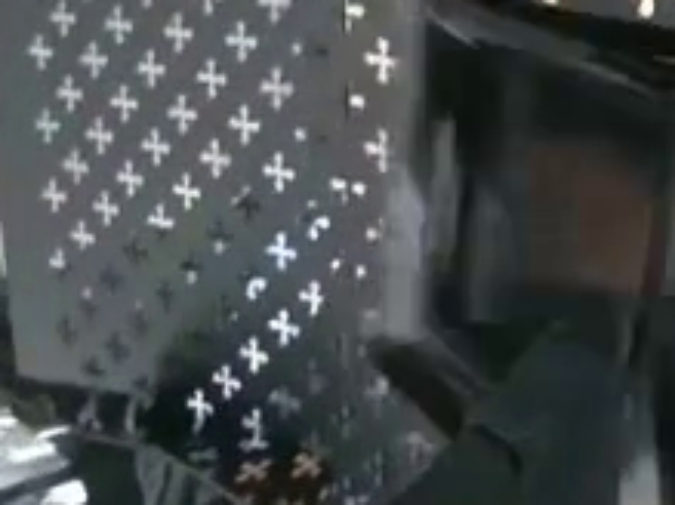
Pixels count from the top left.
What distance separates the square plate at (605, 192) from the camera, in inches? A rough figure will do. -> 5
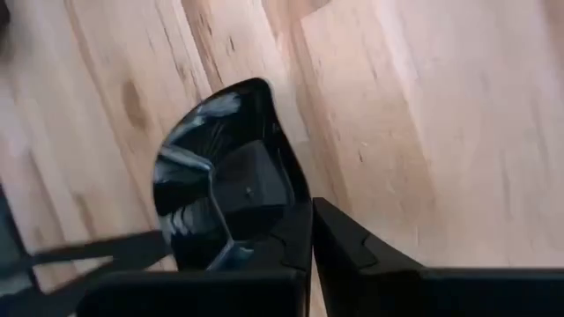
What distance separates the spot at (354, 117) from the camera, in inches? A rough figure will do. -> 5
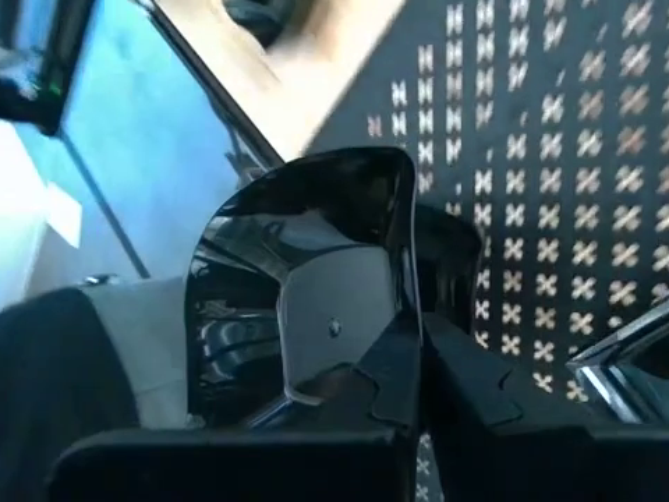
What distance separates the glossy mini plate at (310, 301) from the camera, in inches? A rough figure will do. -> 6
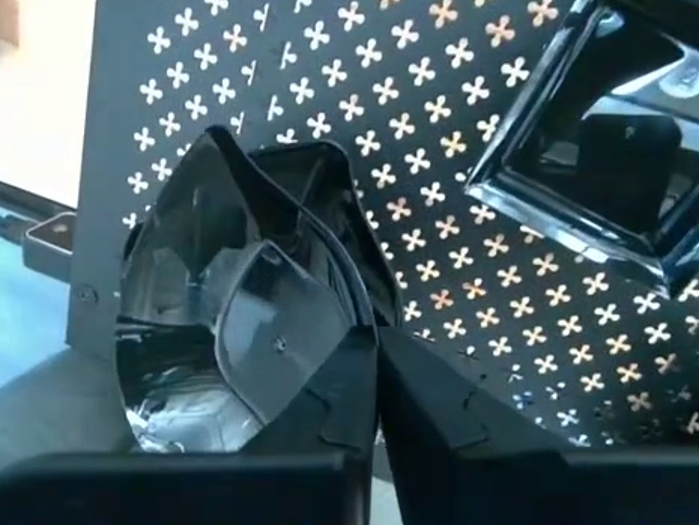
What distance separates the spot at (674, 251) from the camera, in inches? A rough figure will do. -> 5
